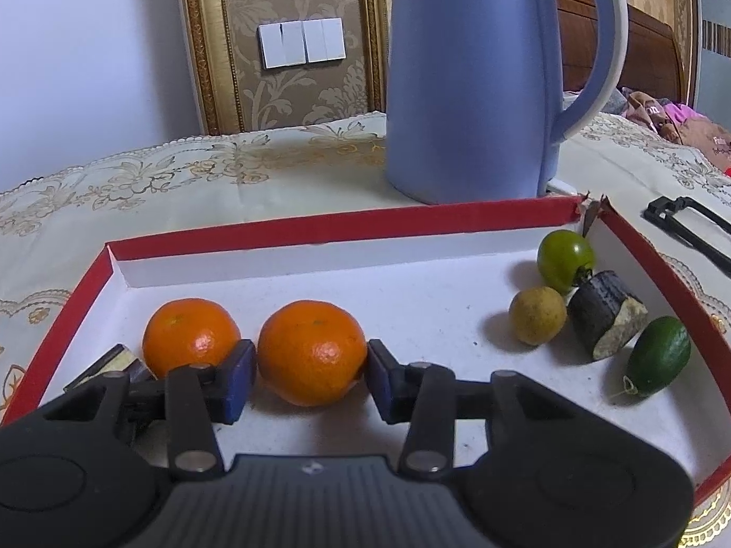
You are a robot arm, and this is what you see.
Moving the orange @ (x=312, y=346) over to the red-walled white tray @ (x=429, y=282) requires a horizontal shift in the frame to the right.
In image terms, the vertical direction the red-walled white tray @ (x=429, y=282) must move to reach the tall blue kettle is up.
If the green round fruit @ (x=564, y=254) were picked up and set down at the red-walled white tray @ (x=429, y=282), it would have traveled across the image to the left.
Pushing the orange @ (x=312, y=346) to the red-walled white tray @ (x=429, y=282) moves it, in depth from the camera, farther
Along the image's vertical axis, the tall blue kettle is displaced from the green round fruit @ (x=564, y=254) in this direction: up.
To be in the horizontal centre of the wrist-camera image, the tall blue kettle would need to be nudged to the left.
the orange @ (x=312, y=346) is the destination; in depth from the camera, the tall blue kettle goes closer
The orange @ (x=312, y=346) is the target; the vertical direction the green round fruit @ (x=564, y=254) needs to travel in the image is down.
